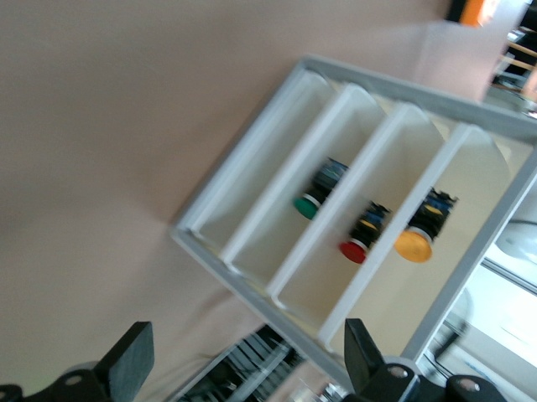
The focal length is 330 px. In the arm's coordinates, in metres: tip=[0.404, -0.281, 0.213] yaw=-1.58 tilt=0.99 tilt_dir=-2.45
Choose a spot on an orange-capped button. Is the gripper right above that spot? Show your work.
Orange-capped button: pixel (415, 244)
Spot straight below the gripper: (74, 149)
Error right in the image ≈ 0.187 m
Error up in the image ≈ -0.085 m
Image right, in the arm's axes = (cos(yaw), sin(yaw)) = (cos(-1.58), sin(-1.58)) = (-0.009, -1.000)
Image up, in the arm's axes = (-sin(yaw), cos(yaw)) = (1.000, -0.009)
Move = error right × image right + error up × image up = 0.187 × (-0.009, -1.000) + (-0.085) × (1.000, -0.009) = (-0.087, -0.186) m
Goal = tip + move = (0.404, -0.281) + (-0.087, -0.186) = (0.317, -0.467) m
Distance to move = √((-0.087)² + (-0.186)²) = 0.205 m
Lined up (within 0.02 m)? 0.205 ≥ 0.02, so no
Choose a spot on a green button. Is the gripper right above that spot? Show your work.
Green button: pixel (306, 207)
Spot straight below the gripper: (74, 149)
Error right in the image ≈ 0.184 m
Error up in the image ≈ -0.124 m
Image right, in the arm's axes = (cos(yaw), sin(yaw)) = (cos(-1.58), sin(-1.58)) = (-0.009, -1.000)
Image up, in the arm's axes = (-sin(yaw), cos(yaw)) = (1.000, -0.009)
Move = error right × image right + error up × image up = 0.184 × (-0.009, -1.000) + (-0.124) × (1.000, -0.009) = (-0.126, -0.183) m
Goal = tip + move = (0.404, -0.281) + (-0.126, -0.183) = (0.278, -0.464) m
Distance to move = √((-0.126)² + (-0.183)²) = 0.222 m
Lined up (within 0.02 m)? 0.222 ≥ 0.02, so no
